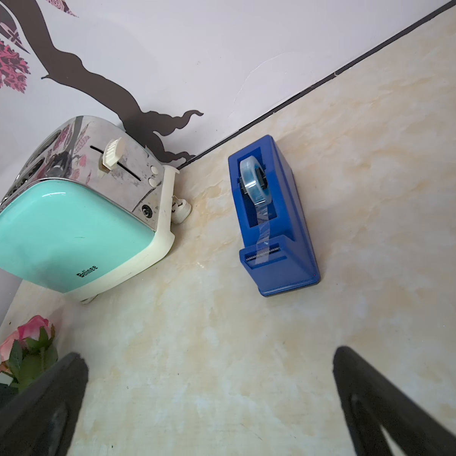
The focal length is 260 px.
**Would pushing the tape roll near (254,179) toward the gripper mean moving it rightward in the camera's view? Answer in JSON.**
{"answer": "no"}

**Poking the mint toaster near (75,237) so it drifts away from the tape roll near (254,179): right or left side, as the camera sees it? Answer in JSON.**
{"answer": "right"}

